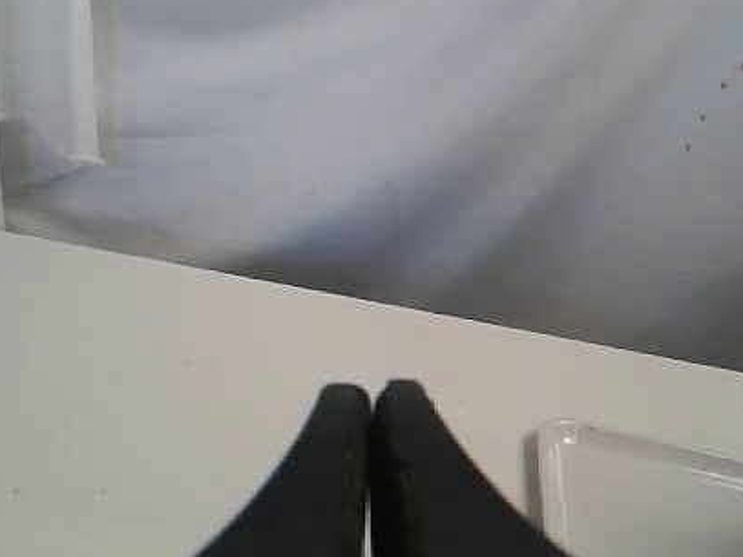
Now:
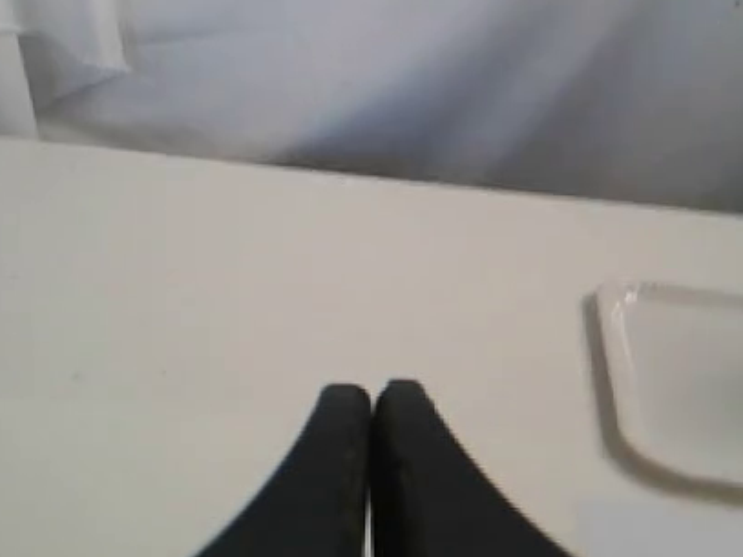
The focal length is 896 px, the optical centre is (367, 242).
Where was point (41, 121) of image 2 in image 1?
[8, 209]
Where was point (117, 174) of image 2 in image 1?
[80, 271]
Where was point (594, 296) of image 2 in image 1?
[534, 435]
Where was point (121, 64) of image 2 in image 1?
[95, 157]
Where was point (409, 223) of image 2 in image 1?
[363, 345]
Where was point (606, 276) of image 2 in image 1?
[549, 415]
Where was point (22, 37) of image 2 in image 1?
[0, 124]
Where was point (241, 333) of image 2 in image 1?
[187, 449]
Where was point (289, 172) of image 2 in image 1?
[250, 282]
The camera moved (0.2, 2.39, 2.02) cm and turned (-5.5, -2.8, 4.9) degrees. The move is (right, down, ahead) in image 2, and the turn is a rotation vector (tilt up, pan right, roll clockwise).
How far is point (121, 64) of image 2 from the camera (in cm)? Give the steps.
Same point in image 1: (95, 157)
Lens distortion: small
Corrected for the turn = (95, 157) rotated by (5.5, 2.8, -4.9) degrees = (129, 93)
Shift in y = 93 − 64 = 29 px
Pixels from centre = 93 − 242 = -149 px
Depth = (focal length × move down − pixels from centre × move ahead) ÷ shift = (896 × 2.39 − (-149) × 2.02) ÷ 29 = (2141.44 − (-300.98)) ÷ 29 = 2442.42 ÷ 29 = 84.2 cm
